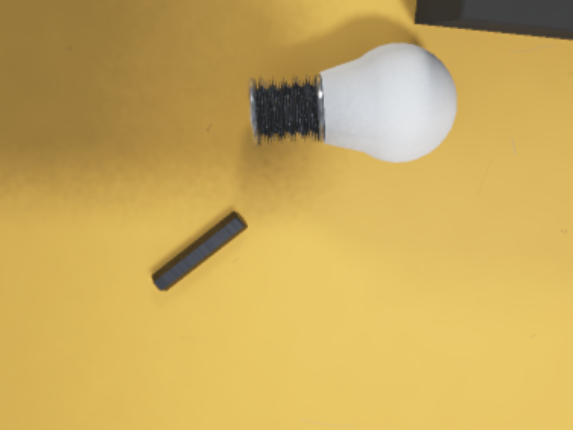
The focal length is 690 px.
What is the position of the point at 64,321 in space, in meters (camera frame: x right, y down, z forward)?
(-0.094, 0.045, 0.297)

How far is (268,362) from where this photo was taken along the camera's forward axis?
0.990ft

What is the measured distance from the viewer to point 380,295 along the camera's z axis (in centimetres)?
29.4

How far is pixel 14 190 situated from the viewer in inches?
11.11

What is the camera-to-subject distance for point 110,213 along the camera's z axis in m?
0.28

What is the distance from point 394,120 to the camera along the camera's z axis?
233 mm

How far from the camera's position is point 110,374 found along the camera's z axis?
0.994ft

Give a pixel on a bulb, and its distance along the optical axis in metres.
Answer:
(364, 105), 0.235 metres

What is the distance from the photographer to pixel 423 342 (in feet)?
0.98

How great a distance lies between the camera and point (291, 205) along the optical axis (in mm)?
284
